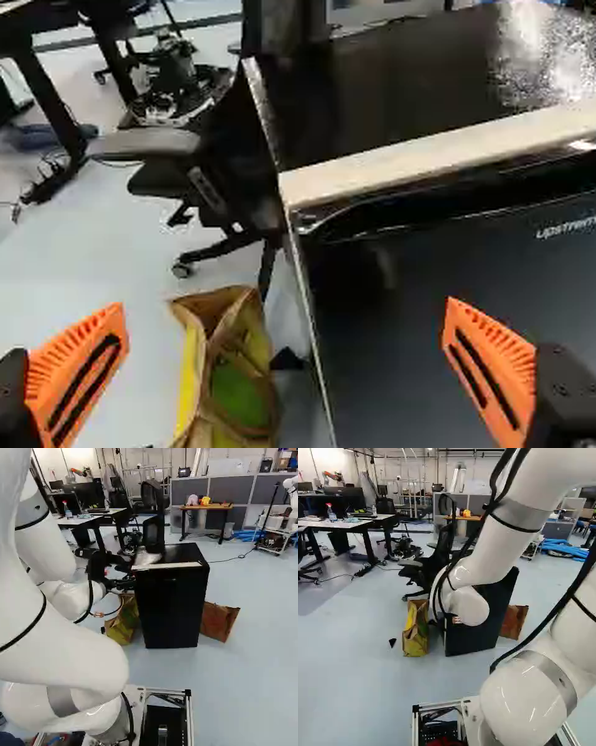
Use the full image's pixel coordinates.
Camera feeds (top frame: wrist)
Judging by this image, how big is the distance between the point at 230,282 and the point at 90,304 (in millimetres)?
485

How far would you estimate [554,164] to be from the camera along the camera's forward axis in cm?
32.0

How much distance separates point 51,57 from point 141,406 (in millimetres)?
4200

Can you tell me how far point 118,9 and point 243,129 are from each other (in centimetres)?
194.5

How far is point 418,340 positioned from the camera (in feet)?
1.360

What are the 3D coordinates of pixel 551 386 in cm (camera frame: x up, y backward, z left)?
(-5.0, -12.6, -7.8)

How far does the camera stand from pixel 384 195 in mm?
314

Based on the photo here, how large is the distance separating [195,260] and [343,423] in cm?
92.8

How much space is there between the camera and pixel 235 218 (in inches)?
36.11

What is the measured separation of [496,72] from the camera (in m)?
0.442

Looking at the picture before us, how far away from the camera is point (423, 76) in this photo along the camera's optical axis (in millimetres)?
460

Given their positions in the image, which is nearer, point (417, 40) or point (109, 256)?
point (417, 40)

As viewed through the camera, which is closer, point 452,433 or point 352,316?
point 352,316

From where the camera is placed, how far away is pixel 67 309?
53.09 inches

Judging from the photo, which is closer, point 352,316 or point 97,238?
point 352,316

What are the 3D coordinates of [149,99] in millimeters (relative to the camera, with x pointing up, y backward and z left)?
(724, -2317, 867)

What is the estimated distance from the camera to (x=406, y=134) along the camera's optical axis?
1.223 ft

